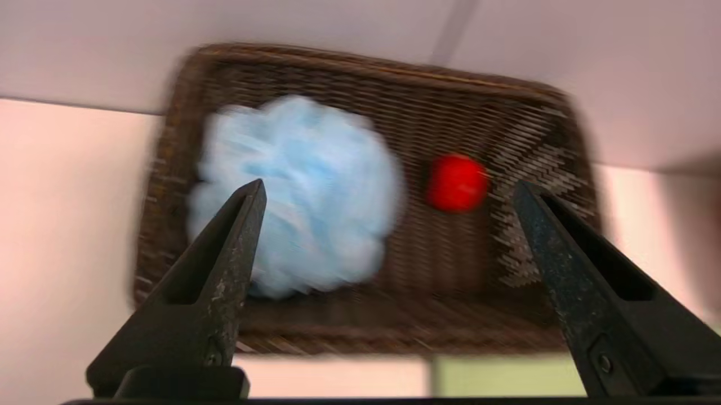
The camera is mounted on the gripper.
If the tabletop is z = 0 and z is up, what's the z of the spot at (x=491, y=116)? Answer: 74 millimetres
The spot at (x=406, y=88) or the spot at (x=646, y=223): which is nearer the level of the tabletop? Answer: the spot at (x=646, y=223)
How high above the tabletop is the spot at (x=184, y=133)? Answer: 103 millimetres
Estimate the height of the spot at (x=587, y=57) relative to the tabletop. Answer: 128 millimetres
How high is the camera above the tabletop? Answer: 314 millimetres
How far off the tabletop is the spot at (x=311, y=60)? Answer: 112 millimetres
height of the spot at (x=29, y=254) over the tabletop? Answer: 0 millimetres
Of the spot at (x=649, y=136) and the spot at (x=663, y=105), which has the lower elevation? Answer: the spot at (x=649, y=136)
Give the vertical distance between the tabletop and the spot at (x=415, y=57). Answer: 106 millimetres
